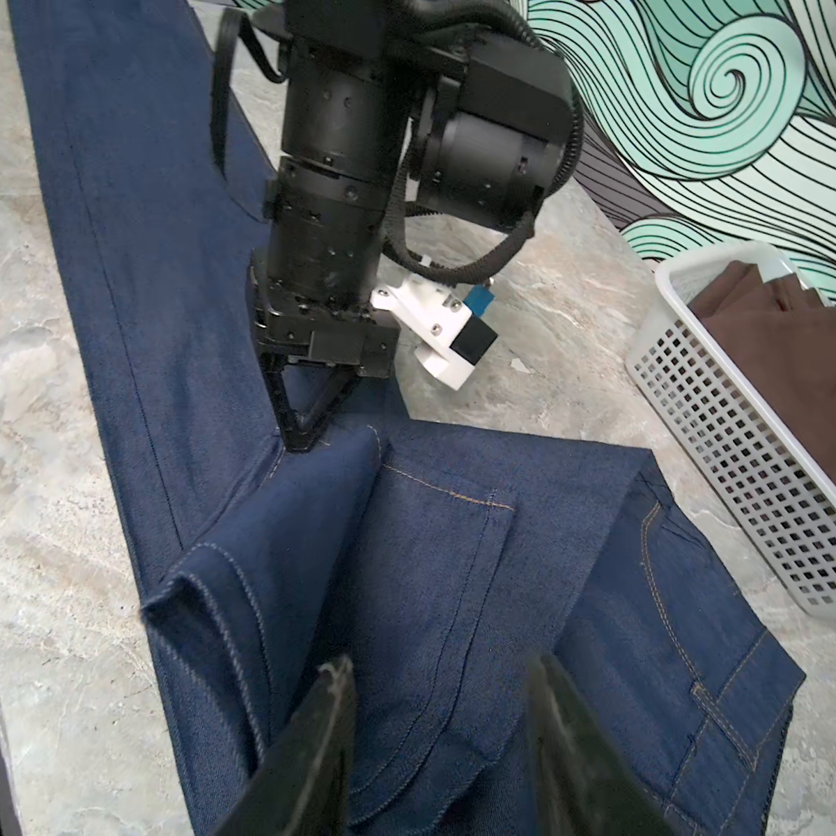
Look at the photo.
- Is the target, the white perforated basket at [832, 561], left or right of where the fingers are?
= right
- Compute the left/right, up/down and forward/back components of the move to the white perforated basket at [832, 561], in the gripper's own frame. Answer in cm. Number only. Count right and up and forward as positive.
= (32.3, -17.8, 22.8)
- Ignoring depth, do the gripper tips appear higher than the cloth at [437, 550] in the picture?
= no
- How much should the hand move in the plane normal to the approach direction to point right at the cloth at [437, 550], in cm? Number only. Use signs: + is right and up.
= (0.4, -11.7)
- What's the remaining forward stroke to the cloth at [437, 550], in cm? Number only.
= 16.9
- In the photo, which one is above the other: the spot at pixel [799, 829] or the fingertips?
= the fingertips
